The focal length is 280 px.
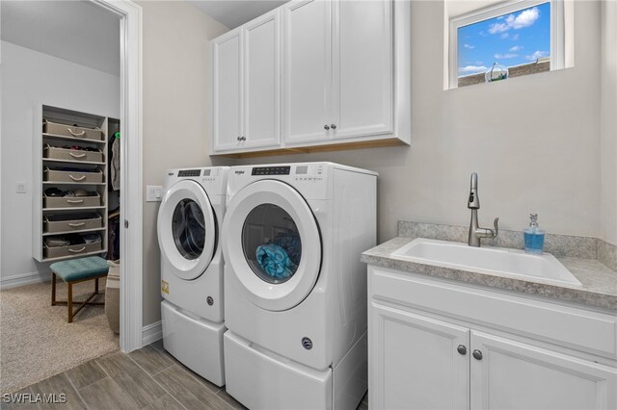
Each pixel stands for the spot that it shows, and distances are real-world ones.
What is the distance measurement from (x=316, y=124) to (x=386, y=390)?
1.46 metres

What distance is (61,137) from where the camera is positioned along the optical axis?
324 cm

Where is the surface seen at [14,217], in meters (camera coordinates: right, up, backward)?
(-3.23, -0.13, -3.07)

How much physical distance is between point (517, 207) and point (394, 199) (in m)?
0.64

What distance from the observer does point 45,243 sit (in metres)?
3.23

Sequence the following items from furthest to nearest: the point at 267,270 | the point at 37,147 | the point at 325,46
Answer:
the point at 37,147 → the point at 325,46 → the point at 267,270

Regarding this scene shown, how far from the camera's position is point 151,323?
6.60ft

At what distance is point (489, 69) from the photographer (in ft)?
5.31

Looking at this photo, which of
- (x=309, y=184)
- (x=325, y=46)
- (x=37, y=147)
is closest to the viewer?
(x=309, y=184)

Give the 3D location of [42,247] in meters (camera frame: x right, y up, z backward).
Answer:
(-3.01, -0.49, -3.16)

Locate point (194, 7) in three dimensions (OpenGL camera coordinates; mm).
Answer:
(-920, 1595, -2246)

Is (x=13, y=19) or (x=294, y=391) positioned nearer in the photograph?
(x=294, y=391)

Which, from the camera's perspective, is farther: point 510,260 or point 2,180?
point 2,180

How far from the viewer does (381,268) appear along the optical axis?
1202 mm

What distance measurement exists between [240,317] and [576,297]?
4.38 ft

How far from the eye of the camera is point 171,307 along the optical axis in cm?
184

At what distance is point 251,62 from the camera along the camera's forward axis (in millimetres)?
2059

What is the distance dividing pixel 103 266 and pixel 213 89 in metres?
1.82

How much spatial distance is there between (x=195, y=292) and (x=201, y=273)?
0.13 metres

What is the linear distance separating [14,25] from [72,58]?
690 mm

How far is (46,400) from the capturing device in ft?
4.67

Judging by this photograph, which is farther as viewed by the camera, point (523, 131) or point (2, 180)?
point (2, 180)

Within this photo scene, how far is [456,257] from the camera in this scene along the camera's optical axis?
1.48 m
